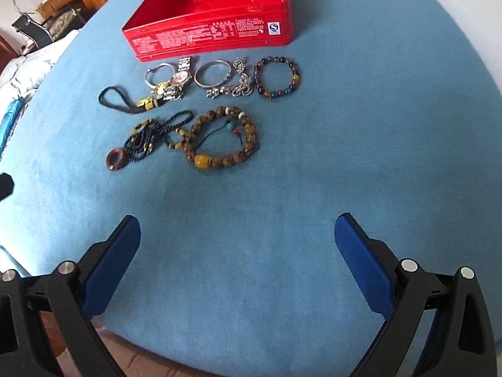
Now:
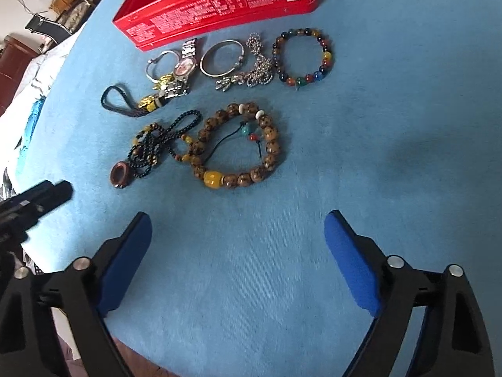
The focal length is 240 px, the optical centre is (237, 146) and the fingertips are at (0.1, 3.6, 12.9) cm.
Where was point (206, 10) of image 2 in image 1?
[204, 34]
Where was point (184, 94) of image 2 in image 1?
[179, 99]
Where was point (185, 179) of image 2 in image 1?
[176, 162]
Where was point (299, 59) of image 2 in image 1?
[274, 79]
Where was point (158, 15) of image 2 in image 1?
[164, 32]
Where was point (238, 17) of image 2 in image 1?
[228, 43]
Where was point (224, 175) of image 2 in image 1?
[211, 157]
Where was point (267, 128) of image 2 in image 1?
[247, 124]
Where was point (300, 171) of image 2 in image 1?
[270, 157]
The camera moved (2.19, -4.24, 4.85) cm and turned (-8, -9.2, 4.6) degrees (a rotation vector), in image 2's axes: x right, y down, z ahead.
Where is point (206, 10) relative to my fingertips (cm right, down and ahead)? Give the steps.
Same point in image 1: (204, 34)
Lens distortion: significant, but it mostly cancels in the depth
With the camera's turn undone = (204, 34) rotated by (8, 9.2, -4.6) degrees = (231, -6)
Parallax in x = 231 - 206 = 25 px
Pixels from centre = 231 - 237 = -6 px
Depth = (focal length × move right - pixels from centre × move ahead) / parallax = (240 × 2.19 - (-6) × 4.85) / 25 = (525.6 - (-29.1)) / 25 = 554.7 / 25 = 22.2 cm
Right of the camera ≈ -3.3 cm
Down from the camera ≈ -14.2 cm
Offset = (right, down, depth) - fingertips = (-3.3, -14.2, 22.2) - (0.1, 3.6, 12.9) = (-3.4, -17.8, 9.3) cm
Between the fingers? no
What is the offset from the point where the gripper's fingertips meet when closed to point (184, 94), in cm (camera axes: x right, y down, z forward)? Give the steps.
Same point in image 1: (179, 99)
Lens distortion: small
With the camera's turn undone = (179, 99) rotated by (8, 9.2, -4.6) degrees = (212, 68)
Parallax in x = 212 - 184 = 28 px
Pixels from centre = 212 - 237 = -25 px
Depth = (focal length × move right - pixels from centre × move ahead) / parallax = (240 × 2.19 - (-25) × 4.85) / 28 = (525.6 - (-121.25)) / 28 = 646.85 / 28 = 23.1 cm
Right of the camera = (x - centre x) × depth / focal length = (184 - 237) × 23.1 / 240 = -5.1 cm
Down from the camera = (y - centre y) × depth / focal length = (94 - 146) × 23.1 / 240 = -5.0 cm
Offset = (right, down, depth) - fingertips = (-5.1, -5.0, 23.1) - (0.1, 3.6, 12.9) = (-5.2, -8.6, 10.2) cm
Between the fingers? no
